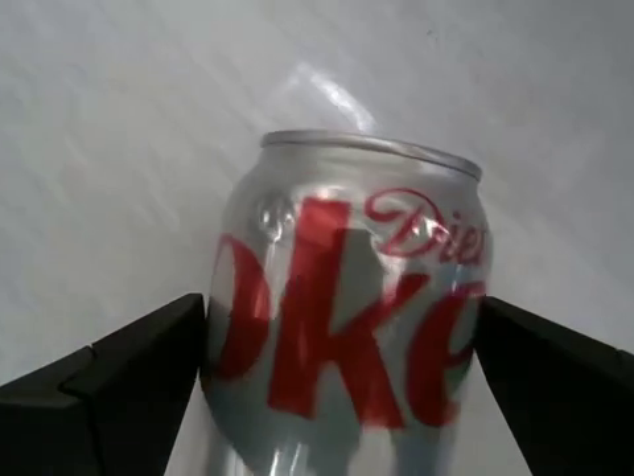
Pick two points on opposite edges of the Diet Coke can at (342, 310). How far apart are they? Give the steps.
Actual span ≈ 5.9 cm
Opposite edges: (210, 297), (474, 324)
Span in pixels = √((474 − 210)² + (324 − 297)²) = 265 px
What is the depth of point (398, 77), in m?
0.142
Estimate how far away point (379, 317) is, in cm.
8.5
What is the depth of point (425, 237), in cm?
8.7
